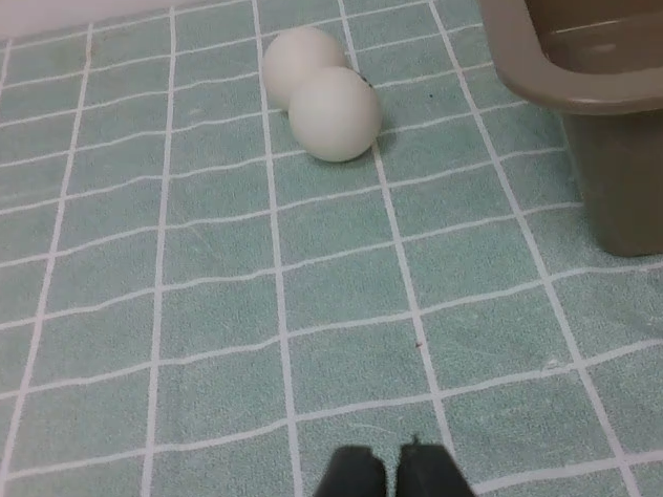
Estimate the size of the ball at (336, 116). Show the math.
Real size: about 3.8 cm
Edges: (303, 83), (368, 148)
Size in pixels = sqrt((368 - 303)^2 + (148 - 83)^2) = 92 px
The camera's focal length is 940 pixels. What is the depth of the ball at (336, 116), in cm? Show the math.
Depth = focal length * real size / size in pixels = 940 * 3.8 / 92 = 38.8 cm
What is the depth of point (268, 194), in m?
0.402
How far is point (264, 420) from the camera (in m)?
0.307
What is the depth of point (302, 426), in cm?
30.2
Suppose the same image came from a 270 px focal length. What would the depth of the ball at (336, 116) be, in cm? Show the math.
Depth = focal length * real size / size in pixels = 270 * 3.8 / 92 = 11.2 cm
